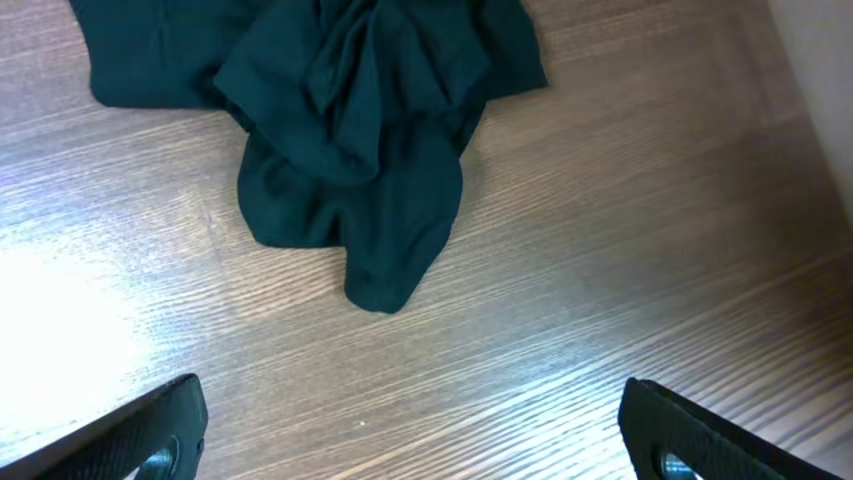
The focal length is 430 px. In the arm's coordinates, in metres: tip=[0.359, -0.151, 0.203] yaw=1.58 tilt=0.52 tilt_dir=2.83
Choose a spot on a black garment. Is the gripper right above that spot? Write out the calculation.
Black garment: at (353, 82)
Where the gripper would land: (370, 310)
Error right in the picture: about -0.014 m
Error up in the picture: about 0.136 m
Picture right, in the arm's axes = (cos(yaw), sin(yaw)) = (cos(1.58), sin(1.58)) = (-0.009, 1.000)
Picture up, in the arm's axes = (-sin(yaw), cos(yaw)) = (-1.000, -0.009)
Move = error right * picture right + error up * picture up = -0.014 * (-0.009, 1.000) + 0.136 * (-1.000, -0.009) = (-0.136, -0.015) m
Target = tip + move = (0.359, -0.151) + (-0.136, -0.015) = (0.223, -0.166) m
Distance to move = sqrt((-0.136)^2 + (-0.015)^2) = 0.137 m
Lined up (within 0.02 m)? 0.137 >= 0.02, so no
